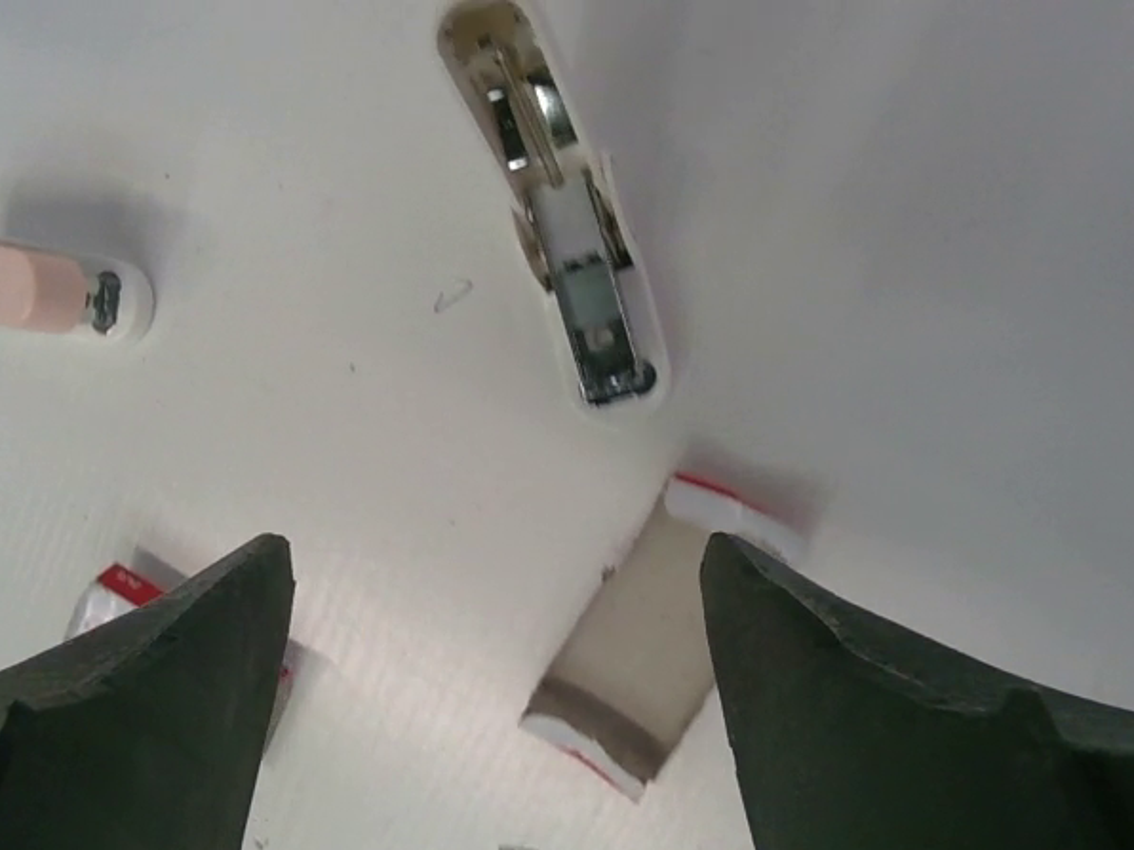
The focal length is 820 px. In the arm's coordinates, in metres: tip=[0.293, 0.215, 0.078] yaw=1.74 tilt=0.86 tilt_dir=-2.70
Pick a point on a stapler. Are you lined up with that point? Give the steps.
Stapler: pixel (571, 265)
Where the gripper would land if it went straight down: (577, 503)
Gap right in the image ≈ 0.002 m
Gap up in the image ≈ 0.059 m
Image right, in the arm's axes = (cos(yaw), sin(yaw)) = (cos(1.74), sin(1.74)) = (-0.168, 0.986)
Image up, in the arm's axes = (-sin(yaw), cos(yaw)) = (-0.986, -0.168)
Move = gap right * image right + gap up * image up = 0.002 * (-0.168, 0.986) + 0.059 * (-0.986, -0.168) = (-0.059, -0.008) m
Goal = tip + move = (0.293, 0.215) + (-0.059, -0.008) = (0.234, 0.207) m
Length of the move = sqrt((-0.059)^2 + (-0.008)^2) = 0.060 m
Lined up (within 0.02 m)? 0.060 >= 0.02, so no
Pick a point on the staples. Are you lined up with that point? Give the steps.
Staples: pixel (630, 649)
Where the gripper would land if it went straight down: (577, 503)
Gap right in the image ≈ 0.015 m
Gap up in the image ≈ -0.038 m
Image right, in the arm's axes = (cos(yaw), sin(yaw)) = (cos(1.74), sin(1.74)) = (-0.168, 0.986)
Image up, in the arm's axes = (-sin(yaw), cos(yaw)) = (-0.986, -0.168)
Move = gap right * image right + gap up * image up = 0.015 * (-0.168, 0.986) + (-0.038) * (-0.986, -0.168) = (0.035, 0.021) m
Goal = tip + move = (0.293, 0.215) + (0.035, 0.021) = (0.328, 0.236) m
Length of the move = sqrt(0.035^2 + 0.021^2) = 0.041 m
Lined up (within 0.02 m)? 0.041 >= 0.02, so no
